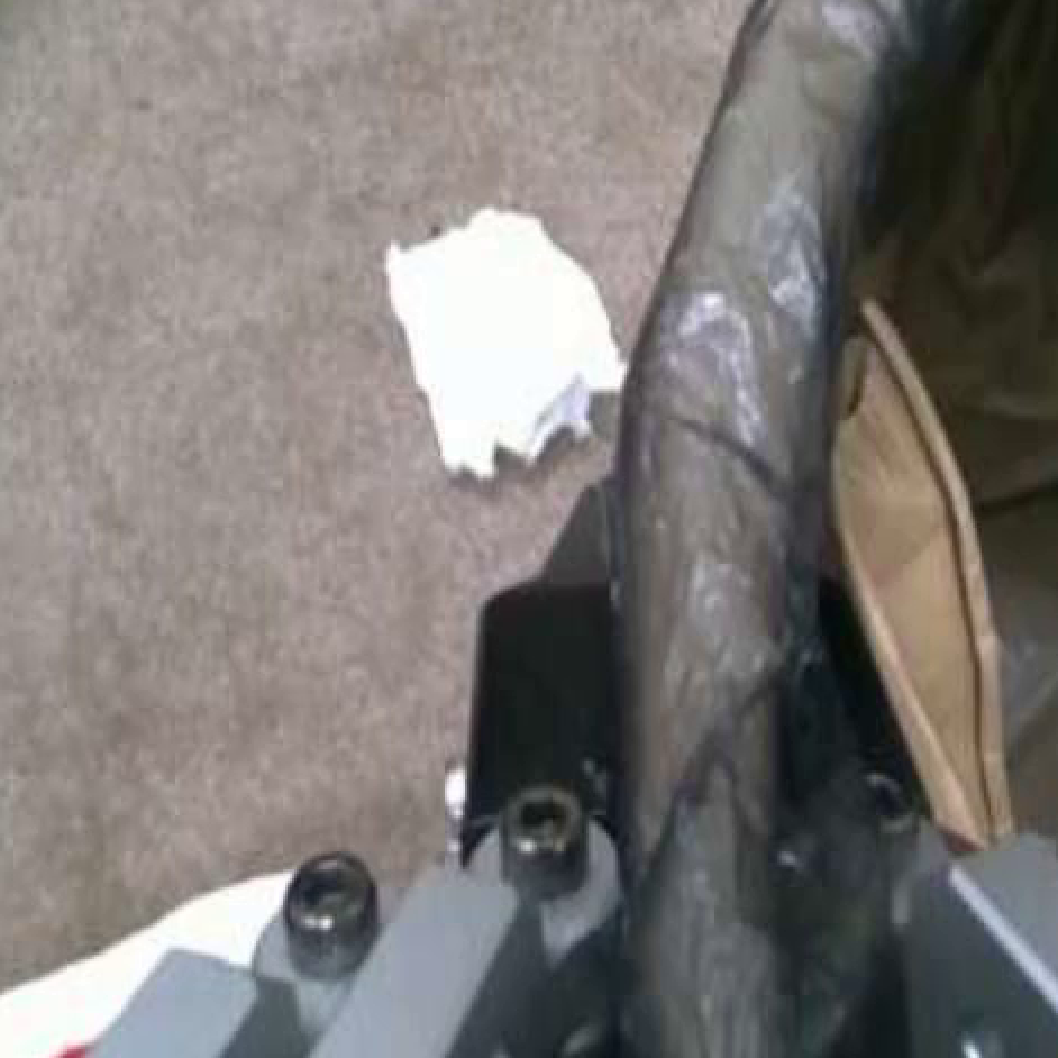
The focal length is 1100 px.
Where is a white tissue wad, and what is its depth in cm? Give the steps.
Position in the image: (504, 315)
Edge pixels: (468, 222), (545, 445)
Apparent size = √((545 - 468)² + (445 - 222)²) = 236 px
Actual size ≈ 10.7 cm
Depth = focal length × actual size / apparent size = 1100 × 10.7 / 236 = 49.9 cm
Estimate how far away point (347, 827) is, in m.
0.44
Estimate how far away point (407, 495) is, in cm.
49.2
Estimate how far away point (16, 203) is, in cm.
52.5
